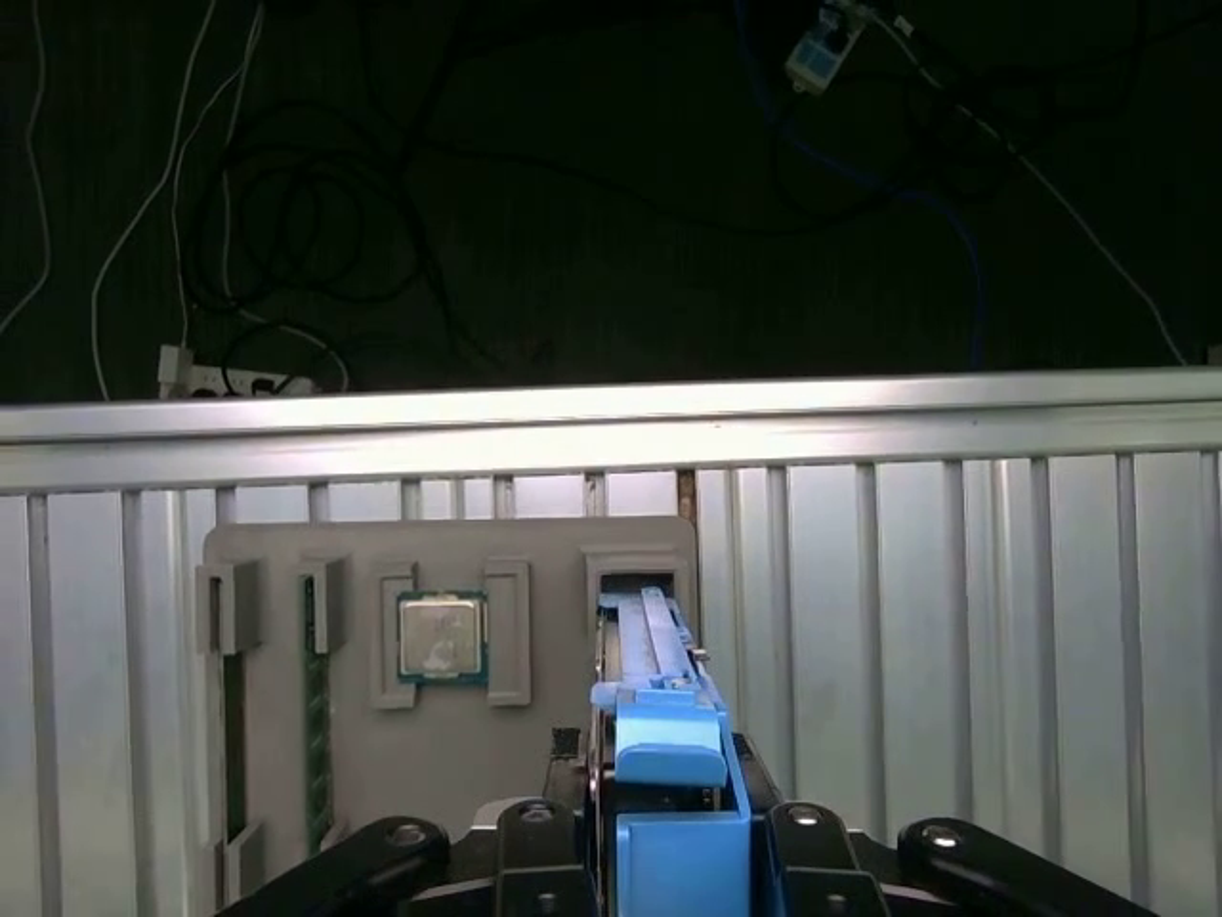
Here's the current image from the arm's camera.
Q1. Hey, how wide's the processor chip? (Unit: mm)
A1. 34 millimeters.

